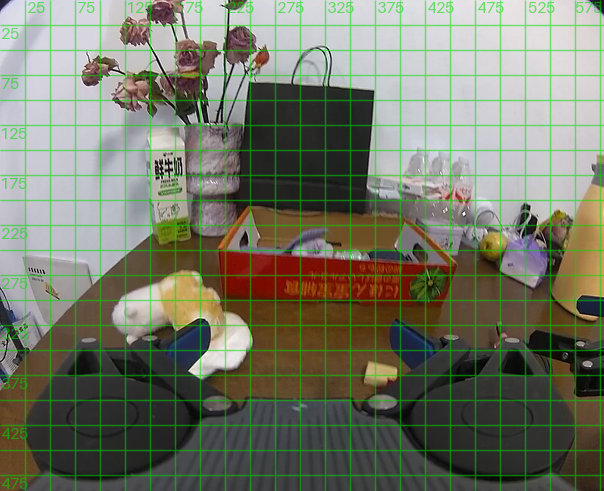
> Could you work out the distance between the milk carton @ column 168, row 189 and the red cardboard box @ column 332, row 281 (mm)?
Approx. 367mm.
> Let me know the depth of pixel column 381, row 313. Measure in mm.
Approx. 360mm.
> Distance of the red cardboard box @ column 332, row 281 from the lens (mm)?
Approx. 360mm.
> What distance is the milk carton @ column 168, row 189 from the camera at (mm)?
Approx. 499mm.
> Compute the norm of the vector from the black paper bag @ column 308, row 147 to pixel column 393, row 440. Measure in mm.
Approx. 532mm.
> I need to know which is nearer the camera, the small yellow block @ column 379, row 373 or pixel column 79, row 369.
Pixel column 79, row 369.
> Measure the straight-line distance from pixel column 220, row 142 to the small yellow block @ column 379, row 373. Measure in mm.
Approx. 476mm.
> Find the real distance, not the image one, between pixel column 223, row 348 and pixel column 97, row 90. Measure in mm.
Approx. 780mm.
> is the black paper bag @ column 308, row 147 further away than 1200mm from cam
Nope.
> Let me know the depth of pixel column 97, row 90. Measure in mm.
Approx. 531mm.
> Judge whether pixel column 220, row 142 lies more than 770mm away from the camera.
Nope.
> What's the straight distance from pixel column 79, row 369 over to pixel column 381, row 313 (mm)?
Approx. 349mm.
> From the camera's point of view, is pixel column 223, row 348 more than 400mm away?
Nope.
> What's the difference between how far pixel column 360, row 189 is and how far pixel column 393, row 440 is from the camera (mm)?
Approx. 498mm.
